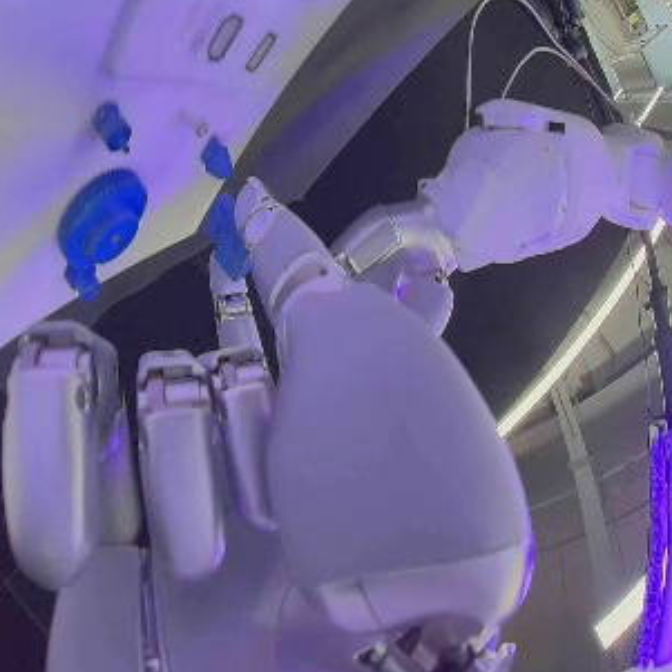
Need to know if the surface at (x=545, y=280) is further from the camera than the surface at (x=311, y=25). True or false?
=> True
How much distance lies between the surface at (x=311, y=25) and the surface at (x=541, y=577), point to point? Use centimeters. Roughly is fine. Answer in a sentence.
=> The actual distance between the surface at (x=311, y=25) and the surface at (x=541, y=577) is close to 327cm.
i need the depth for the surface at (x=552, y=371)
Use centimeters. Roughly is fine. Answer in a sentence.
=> From the lens, the surface at (x=552, y=371) is about 207cm away.
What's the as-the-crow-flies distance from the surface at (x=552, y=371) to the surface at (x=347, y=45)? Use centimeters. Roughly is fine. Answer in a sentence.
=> Going straight from the surface at (x=552, y=371) to the surface at (x=347, y=45) covers 254cm.
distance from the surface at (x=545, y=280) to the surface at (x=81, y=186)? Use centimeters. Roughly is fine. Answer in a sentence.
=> The 3D distance between the surface at (x=545, y=280) and the surface at (x=81, y=186) comes to 139cm.
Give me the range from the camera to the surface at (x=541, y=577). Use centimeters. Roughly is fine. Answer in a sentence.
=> The surface at (x=541, y=577) has a depth from the camera of 206cm.
